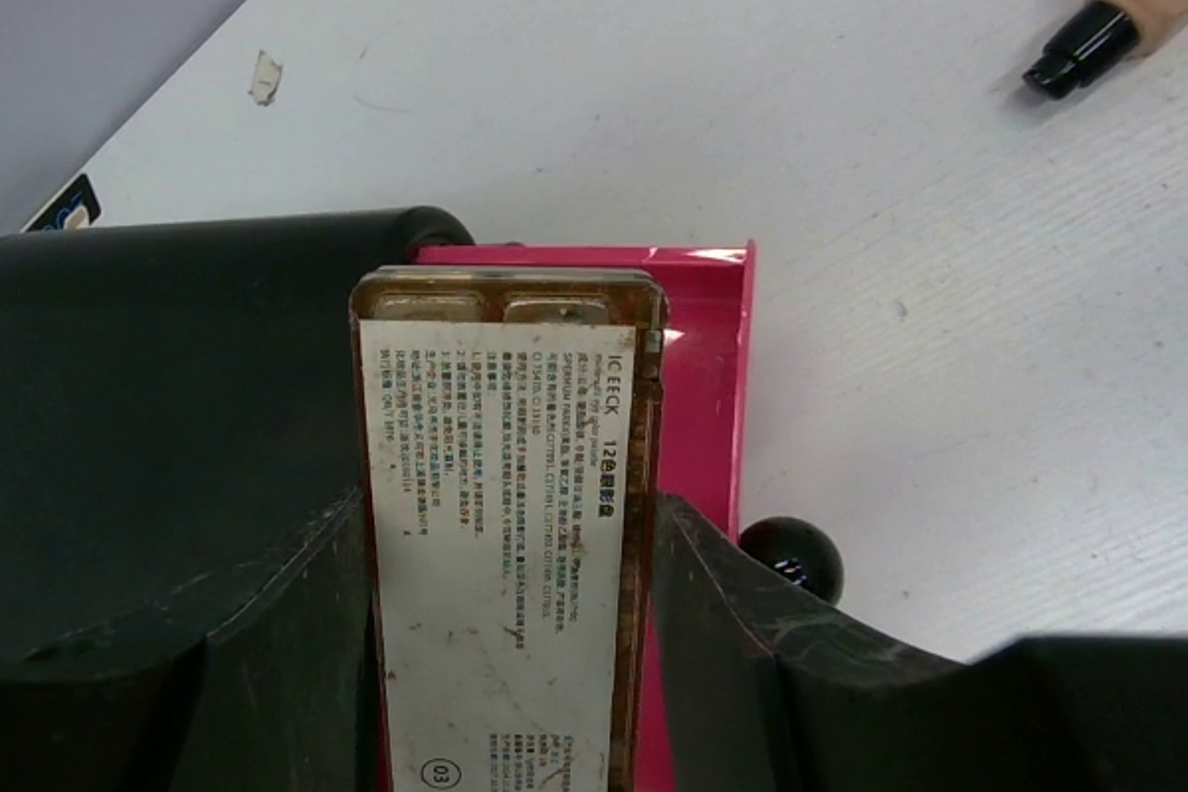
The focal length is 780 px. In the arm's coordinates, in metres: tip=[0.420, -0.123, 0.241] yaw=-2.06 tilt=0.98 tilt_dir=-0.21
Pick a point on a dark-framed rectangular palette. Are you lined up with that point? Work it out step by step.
Dark-framed rectangular palette: at (497, 436)
Where the gripper would land if lowered vertically: (511, 510)
Error right in the picture ~ 0.004 m
Error up in the picture ~ 0.014 m
Picture right, in the arm's axes = (cos(yaw), sin(yaw)) = (cos(-2.06), sin(-2.06)) = (-0.470, -0.883)
Picture up, in the arm's axes = (-sin(yaw), cos(yaw)) = (0.883, -0.470)
Move = error right * picture right + error up * picture up = 0.004 * (-0.470, -0.883) + 0.014 * (0.883, -0.470) = (0.010, -0.010) m
Goal = tip + move = (0.420, -0.123) + (0.010, -0.010) = (0.430, -0.133) m
Length of the move = sqrt(0.010**2 + (-0.010)**2) = 0.014 m
Lined up (within 0.02 m)? 0.014 < 0.02, so yes
